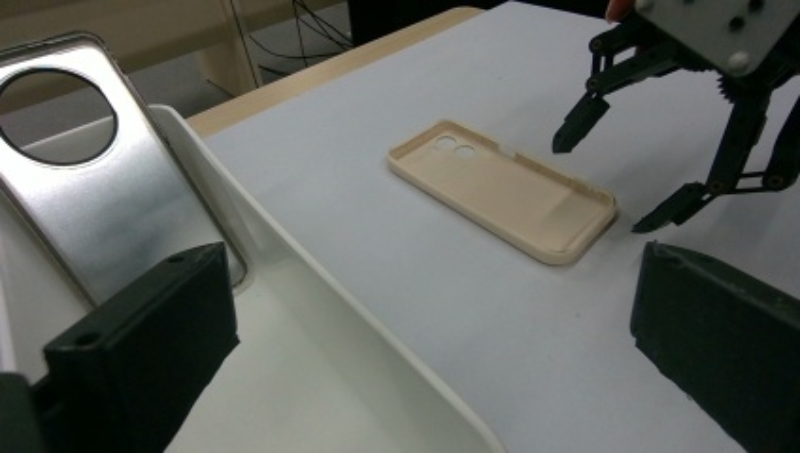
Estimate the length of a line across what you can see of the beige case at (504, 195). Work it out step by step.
Actual size: about 17.5 cm
Edge pixels: (396, 145), (596, 238)
Apparent size = sqrt((596 - 396)^2 + (238 - 145)^2) = 221 px
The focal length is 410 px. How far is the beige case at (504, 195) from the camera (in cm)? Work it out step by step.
Distance = focal length * actual size / apparent size = 410 * 17.5 / 221 = 32.5 cm
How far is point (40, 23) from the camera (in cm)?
117.6
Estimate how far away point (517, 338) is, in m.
0.227
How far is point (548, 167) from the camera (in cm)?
32.5
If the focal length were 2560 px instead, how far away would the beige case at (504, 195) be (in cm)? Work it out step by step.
Distance = focal length * actual size / apparent size = 2560 * 17.5 / 221 = 202.7 cm
